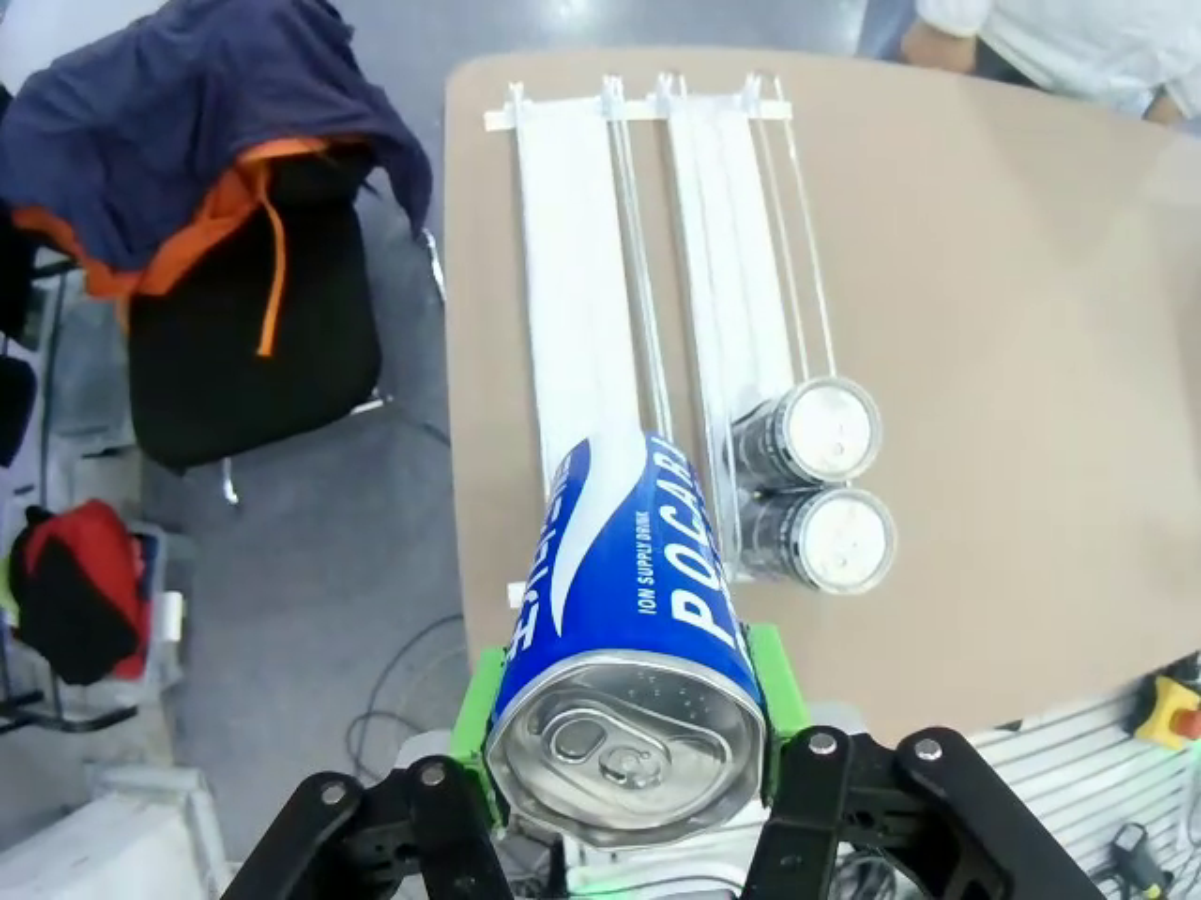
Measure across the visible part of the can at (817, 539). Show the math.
Physical span ≈ 5.0 cm
Edges: (817, 490), (817, 587)
Span in the image = 587 − 490 = 97 px
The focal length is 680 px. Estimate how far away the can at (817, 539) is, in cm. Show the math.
Distance from the camera = focal length × physical span / span in the image = 680 × 5.0 / 97 = 35.1 cm
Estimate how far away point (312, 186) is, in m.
0.933
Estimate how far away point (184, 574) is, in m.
1.329
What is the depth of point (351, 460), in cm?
137.3
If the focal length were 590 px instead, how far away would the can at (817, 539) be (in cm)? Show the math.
Distance from the camera = focal length × physical span / span in the image = 590 × 5.0 / 97 = 30.4 cm
